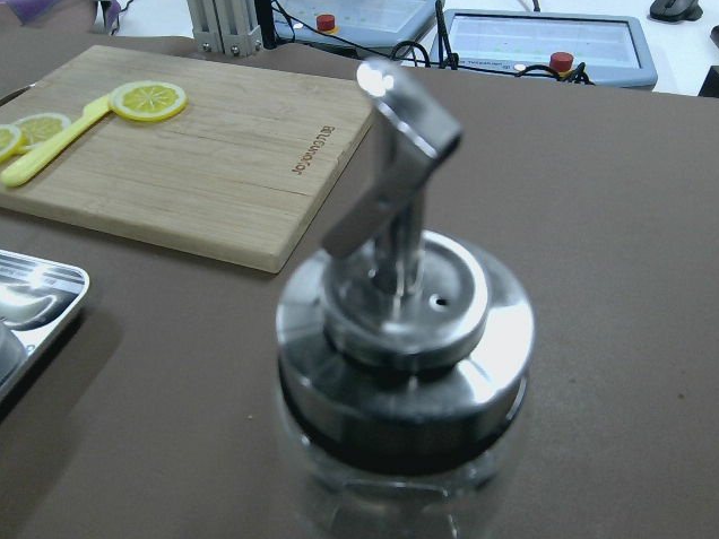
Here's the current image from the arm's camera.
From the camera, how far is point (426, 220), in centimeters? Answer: Approximately 37 cm.
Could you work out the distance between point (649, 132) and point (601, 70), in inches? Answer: Approximately 11 in.
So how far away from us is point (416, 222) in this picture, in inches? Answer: Approximately 3 in.
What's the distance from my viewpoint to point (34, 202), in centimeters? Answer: Approximately 38 cm.
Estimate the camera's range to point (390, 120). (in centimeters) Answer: Approximately 8 cm.
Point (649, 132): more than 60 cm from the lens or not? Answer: No.
